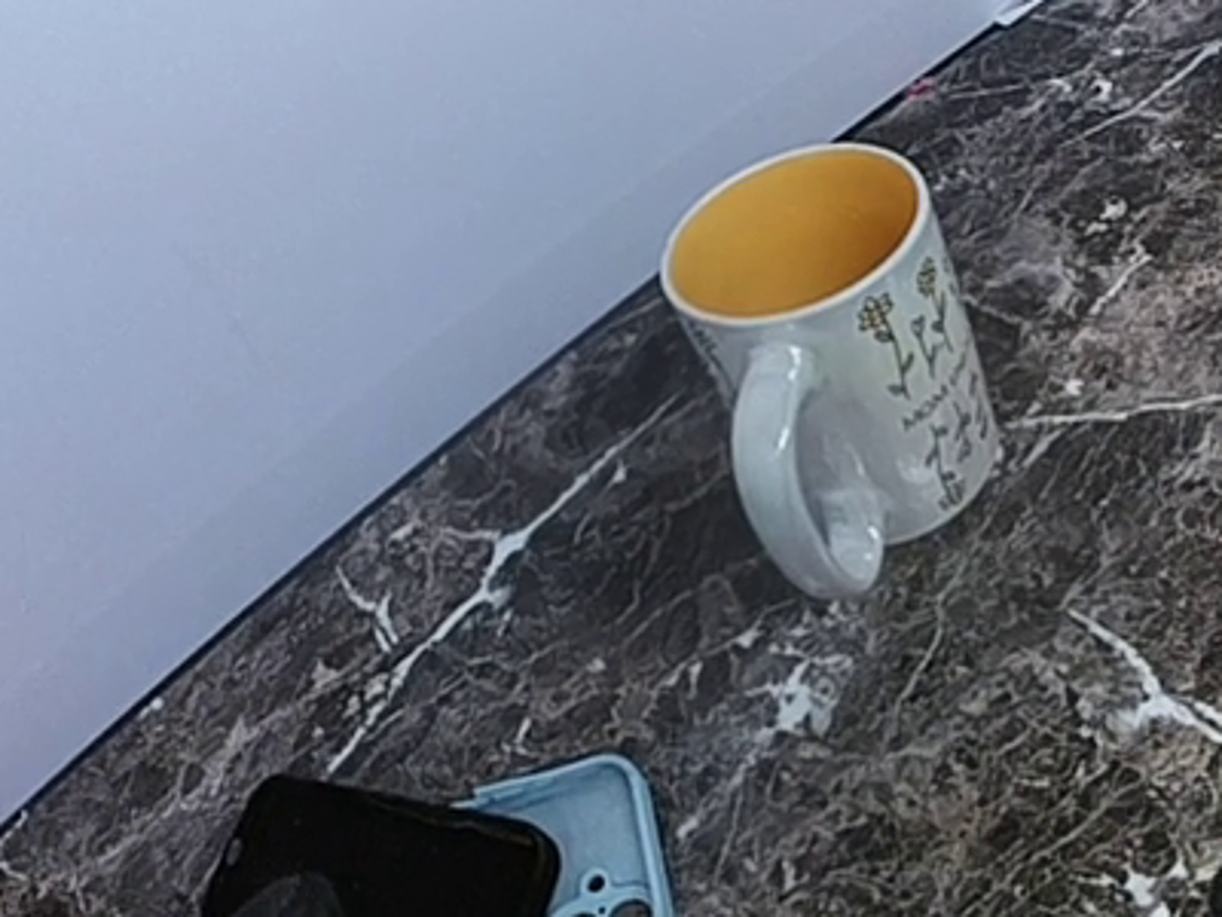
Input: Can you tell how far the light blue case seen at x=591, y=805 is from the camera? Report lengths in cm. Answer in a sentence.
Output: The light blue case seen at x=591, y=805 is at a depth of 33.4 cm.
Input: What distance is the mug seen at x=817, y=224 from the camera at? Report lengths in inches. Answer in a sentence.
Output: The mug seen at x=817, y=224 has a depth from the camera of 14.1 in.
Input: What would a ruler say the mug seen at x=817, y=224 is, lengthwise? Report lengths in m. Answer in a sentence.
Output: Taking its longest dimension, the mug seen at x=817, y=224 measures about 0.137 m.
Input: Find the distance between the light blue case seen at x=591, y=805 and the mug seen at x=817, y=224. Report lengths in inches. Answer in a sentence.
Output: The segment joining the light blue case seen at x=591, y=805 and the mug seen at x=817, y=224 has a length of 8.4 in.
